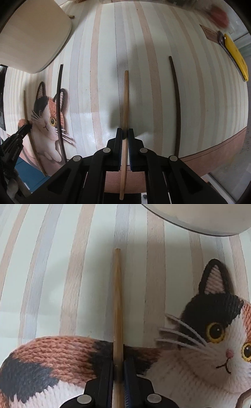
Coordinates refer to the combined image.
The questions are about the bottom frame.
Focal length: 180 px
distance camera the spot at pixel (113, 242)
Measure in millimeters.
The depth is 149 millimeters.
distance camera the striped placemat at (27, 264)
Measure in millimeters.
The depth is 146 millimeters.
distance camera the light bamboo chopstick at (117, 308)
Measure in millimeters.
The depth is 134 millimeters.
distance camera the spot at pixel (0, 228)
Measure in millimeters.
The depth is 157 millimeters.
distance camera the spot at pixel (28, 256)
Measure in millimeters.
The depth is 148 millimeters.
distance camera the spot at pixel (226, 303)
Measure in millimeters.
The depth is 137 millimeters.
